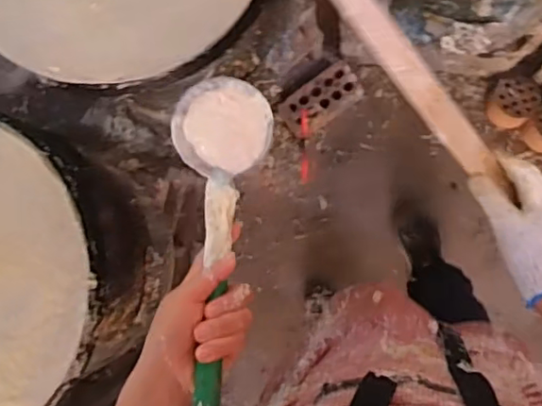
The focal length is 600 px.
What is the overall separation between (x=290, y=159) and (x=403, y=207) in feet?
0.942

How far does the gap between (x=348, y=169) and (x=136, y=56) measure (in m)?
0.840

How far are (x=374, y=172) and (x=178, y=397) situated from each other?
3.313ft

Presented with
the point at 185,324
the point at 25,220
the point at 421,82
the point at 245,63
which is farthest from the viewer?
the point at 245,63

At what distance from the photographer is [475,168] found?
542mm

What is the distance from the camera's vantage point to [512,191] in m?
0.532

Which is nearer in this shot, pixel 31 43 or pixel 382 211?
pixel 31 43

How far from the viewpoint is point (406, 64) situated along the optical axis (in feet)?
1.732

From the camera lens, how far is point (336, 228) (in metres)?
1.402

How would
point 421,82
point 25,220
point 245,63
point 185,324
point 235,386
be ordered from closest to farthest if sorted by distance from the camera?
1. point 185,324
2. point 421,82
3. point 25,220
4. point 245,63
5. point 235,386

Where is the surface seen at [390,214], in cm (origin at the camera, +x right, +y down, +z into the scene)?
(27.4, 2.3, 135.9)

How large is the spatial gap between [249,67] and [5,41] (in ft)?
1.042

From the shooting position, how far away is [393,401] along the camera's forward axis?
1.686 feet

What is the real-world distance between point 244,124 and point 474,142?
212 millimetres

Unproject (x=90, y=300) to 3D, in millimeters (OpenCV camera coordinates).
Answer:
(-180, 96, 612)

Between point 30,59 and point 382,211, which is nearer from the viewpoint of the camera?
point 30,59

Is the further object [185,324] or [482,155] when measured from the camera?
[482,155]

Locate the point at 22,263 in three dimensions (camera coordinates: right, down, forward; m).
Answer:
(-0.249, 0.059, 0.613)

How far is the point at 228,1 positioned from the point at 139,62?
0.376 feet

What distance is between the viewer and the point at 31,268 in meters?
0.611

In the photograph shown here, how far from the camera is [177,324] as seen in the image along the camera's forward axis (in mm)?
450

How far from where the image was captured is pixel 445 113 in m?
0.533

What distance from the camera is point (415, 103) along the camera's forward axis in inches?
21.12
